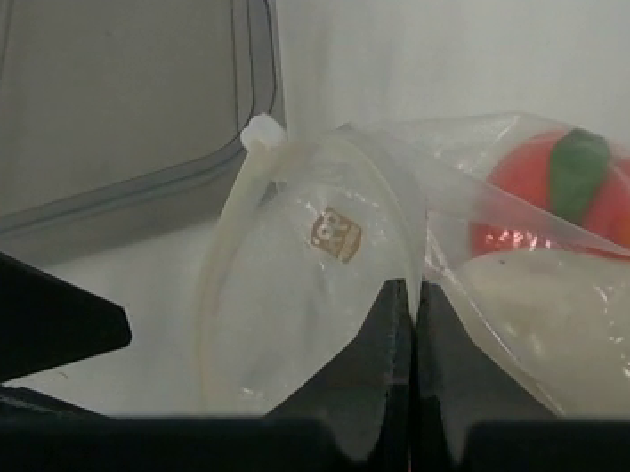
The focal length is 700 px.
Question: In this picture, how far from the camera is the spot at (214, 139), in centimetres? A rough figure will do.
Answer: It's about 45 cm away.

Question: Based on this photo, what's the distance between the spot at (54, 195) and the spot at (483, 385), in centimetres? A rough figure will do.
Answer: It's about 43 cm.

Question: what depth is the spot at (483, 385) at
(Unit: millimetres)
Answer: I'd estimate 88 mm.

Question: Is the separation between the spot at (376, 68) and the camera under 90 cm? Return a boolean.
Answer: True

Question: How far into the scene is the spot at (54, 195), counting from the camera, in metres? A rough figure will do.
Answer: About 0.48 m.

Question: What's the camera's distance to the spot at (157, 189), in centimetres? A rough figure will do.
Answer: Estimated at 34 cm.

